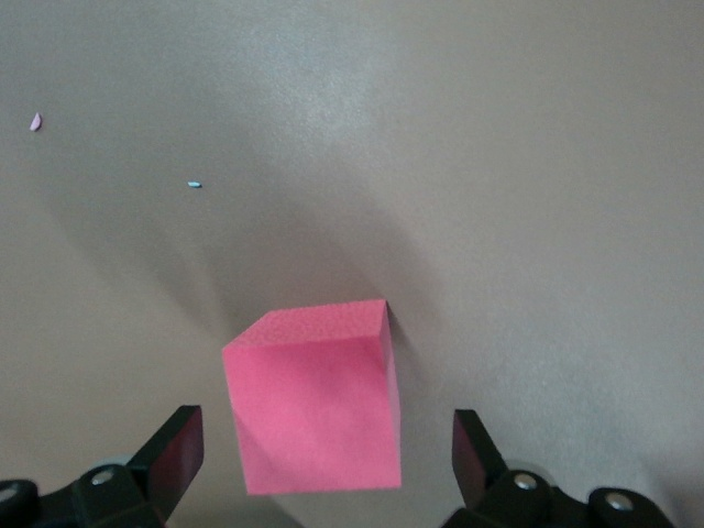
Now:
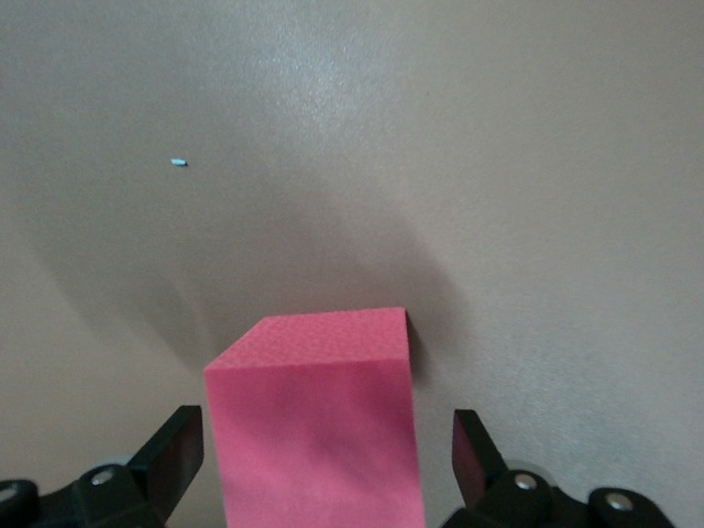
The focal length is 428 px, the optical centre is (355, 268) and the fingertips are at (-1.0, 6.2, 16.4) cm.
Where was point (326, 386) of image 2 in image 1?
[316, 362]
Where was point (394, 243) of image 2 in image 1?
[378, 244]
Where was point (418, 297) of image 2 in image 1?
[399, 291]
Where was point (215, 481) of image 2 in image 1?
[232, 454]
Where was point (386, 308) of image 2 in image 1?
[370, 300]
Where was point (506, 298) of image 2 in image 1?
[485, 292]
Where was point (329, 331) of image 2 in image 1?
[321, 319]
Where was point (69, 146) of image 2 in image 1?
[103, 174]
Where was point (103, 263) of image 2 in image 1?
[133, 270]
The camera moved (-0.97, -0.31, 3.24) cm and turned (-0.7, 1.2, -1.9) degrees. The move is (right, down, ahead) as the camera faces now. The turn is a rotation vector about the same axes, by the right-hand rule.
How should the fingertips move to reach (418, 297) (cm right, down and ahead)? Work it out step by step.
Match in image 1: (399, 291)
Lens distortion: small
Without the rotation = (399, 291) rotated by (0.7, -1.2, 1.9) degrees = (389, 287)
Shift in x = 389 - 418 = -29 px
Pixels from centre = 389 - 355 = 34 px
Depth = (focal length * move right - pixels from centre * move ahead) / shift = (428 * (-0.97) - 34 * 3.24) / (-29) = (-415.16 - 110.16) / (-29) = -525.32 / (-29) = 18.1 cm
Right of the camera = (x - centre x) * depth / focal length = (418 - 355) * 18.1 / 428 = 2.7 cm
Down from the camera = (y - centre y) * depth / focal length = (297 - 268) * 18.1 / 428 = 1.2 cm
Offset = (right, down, depth) - fingertips = (2.7, 1.2, 18.1) - (-1.0, 6.2, 16.4) = (3.7, -5.0, 1.7) cm
Between the fingers? no
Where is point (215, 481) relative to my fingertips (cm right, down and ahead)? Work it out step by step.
Match in image 1: (232, 454)
Lens distortion: small
Without the rotation = (232, 454) rotated by (0.7, -1.2, 1.9) degrees = (217, 445)
Shift in y = 445 - 481 = -36 px
Pixels from centre = 445 - 268 = 177 px
Depth = (focal length * move down - pixels from centre * move ahead) / shift = (428 * (-0.31) - 177 * 3.24) / (-36) = (-132.68 - 573.48) / (-36) = -706.16 / (-36) = 19.6 cm
Right of the camera = (x - centre x) * depth / focal length = (215 - 355) * 19.6 / 428 = -6.4 cm
Down from the camera = (y - centre y) * depth / focal length = (481 - 268) * 19.6 / 428 = 9.8 cm
Offset = (right, down, depth) - fingertips = (-6.4, 9.8, 19.6) - (-1.0, 6.2, 16.4) = (-5.4, 3.6, 3.2) cm
Between the fingers? no
